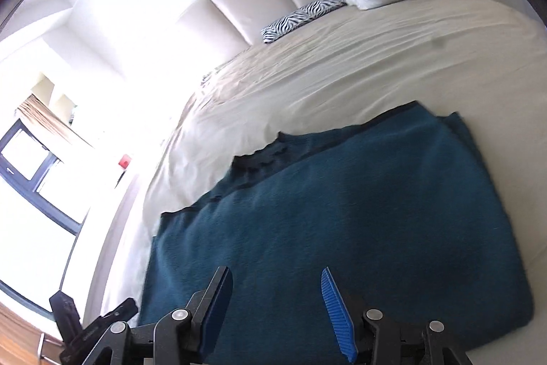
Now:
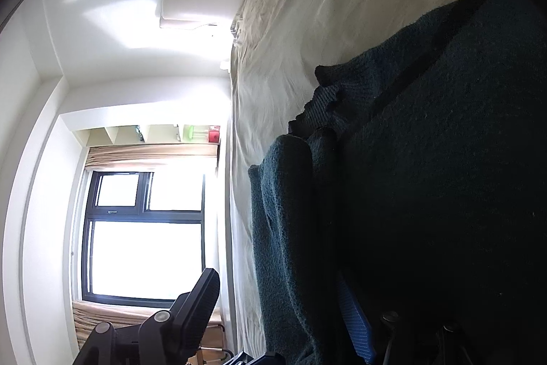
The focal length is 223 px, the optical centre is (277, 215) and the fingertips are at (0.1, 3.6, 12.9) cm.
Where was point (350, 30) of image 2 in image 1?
[306, 121]
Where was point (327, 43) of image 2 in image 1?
[289, 123]
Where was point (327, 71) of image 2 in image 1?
[284, 136]
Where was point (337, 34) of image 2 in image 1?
[298, 121]
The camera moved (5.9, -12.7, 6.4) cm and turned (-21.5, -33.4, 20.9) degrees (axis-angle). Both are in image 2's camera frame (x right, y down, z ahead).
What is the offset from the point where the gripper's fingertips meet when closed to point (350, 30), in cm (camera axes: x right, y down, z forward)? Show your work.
Same point in image 1: (306, 121)
Lens distortion: too large to triangulate
Depth ≈ 11.2 cm
Right of the camera ≈ 5.2 cm
Down from the camera ≈ -13.3 cm
From the fingertips = (right, down, depth) - fingertips = (5.2, -13.3, 11.2) - (0.1, 3.6, 12.9) = (5.1, -16.9, -1.7) cm
Between the fingers? no
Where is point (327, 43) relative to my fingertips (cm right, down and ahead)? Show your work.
Same point in image 1: (289, 123)
Lens distortion: too large to triangulate
Depth ≈ 14.2 cm
Right of the camera ≈ 4.2 cm
Down from the camera ≈ -14.3 cm
From the fingertips = (right, down, depth) - fingertips = (4.2, -14.3, 14.2) - (0.1, 3.6, 12.9) = (4.1, -17.9, 1.3) cm
Between the fingers? no
